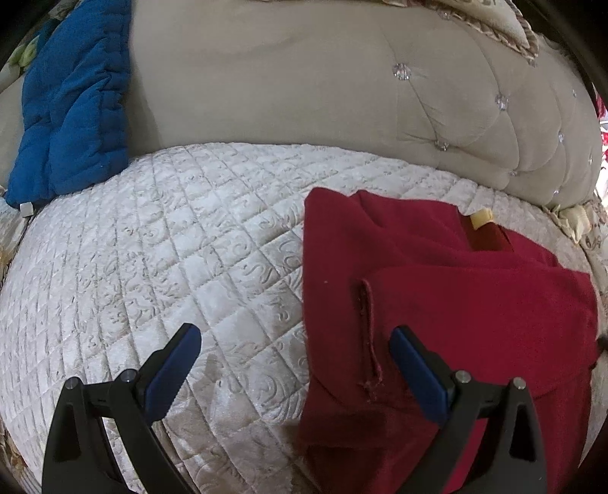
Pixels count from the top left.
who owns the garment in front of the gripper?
Can't tell who owns it from the photo.
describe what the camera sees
A dark red garment lies folded on a white quilted cover, with a beige tufted backrest and a blue quilted item behind it and two gripper fingers in the foreground.
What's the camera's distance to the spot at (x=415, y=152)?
Roughly 0.275 m.
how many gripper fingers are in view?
two fingers
